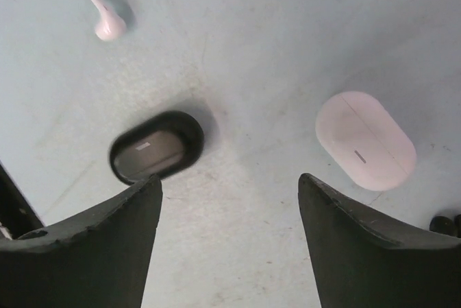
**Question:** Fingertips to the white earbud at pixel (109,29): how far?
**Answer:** Estimated at 11.3 cm.

